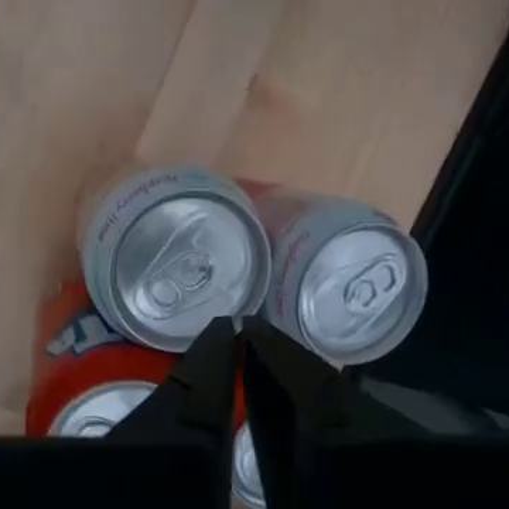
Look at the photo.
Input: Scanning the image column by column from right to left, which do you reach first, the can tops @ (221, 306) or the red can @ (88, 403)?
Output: The can tops
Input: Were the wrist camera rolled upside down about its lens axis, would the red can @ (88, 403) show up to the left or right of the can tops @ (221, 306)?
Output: Right
